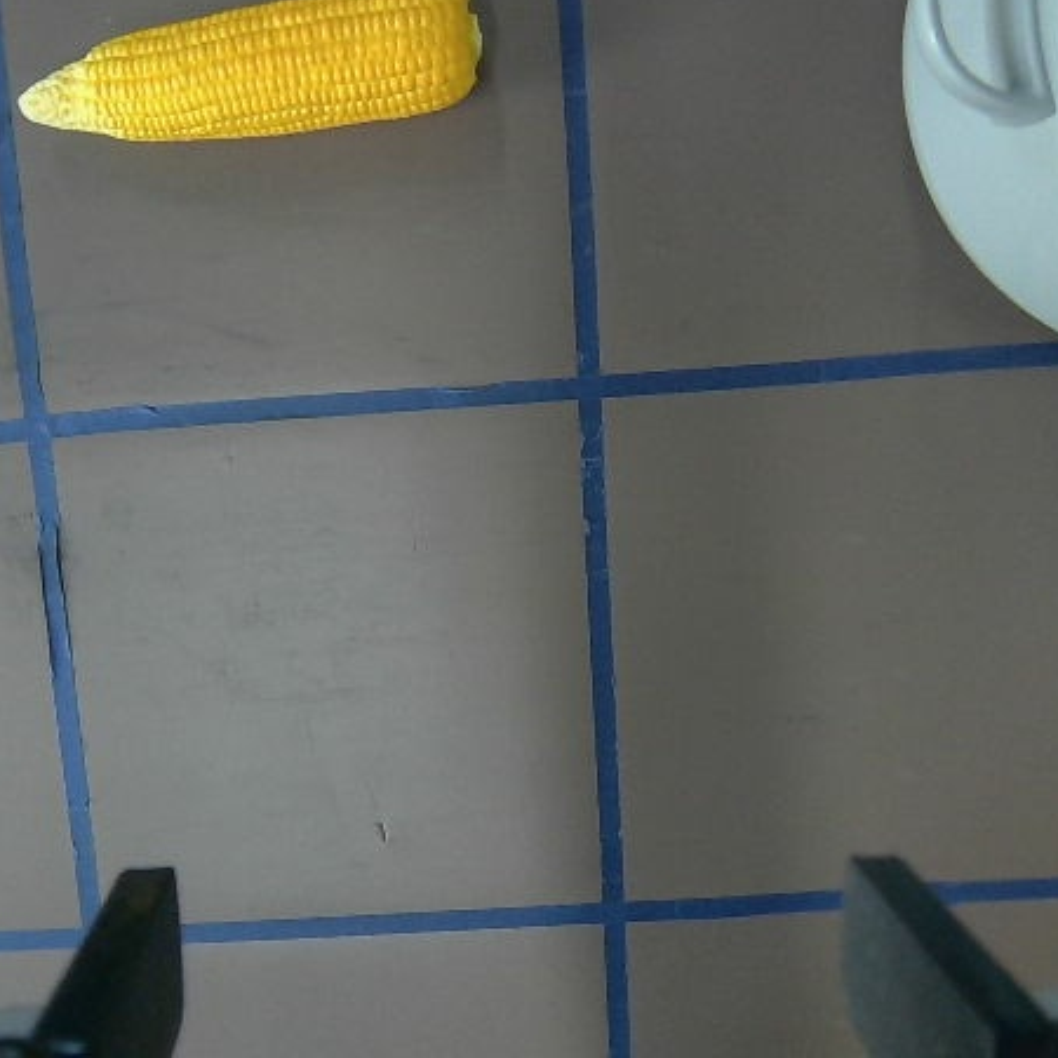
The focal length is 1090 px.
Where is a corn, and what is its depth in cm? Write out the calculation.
Pixel: (372, 52)
Edge pixels: (23, 111), (477, 35)
Size in pixels = √((477 - 23)² + (111 - 35)²) = 460 px
Actual size ≈ 18.2 cm
Distance from the camera = focal length × actual size / size in pixels = 1090 × 18.2 / 460 = 43.1 cm
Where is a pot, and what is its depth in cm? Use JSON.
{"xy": [1035, 24], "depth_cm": 32.8}
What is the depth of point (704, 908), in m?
0.490
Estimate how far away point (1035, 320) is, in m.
0.451
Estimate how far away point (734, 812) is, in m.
0.484
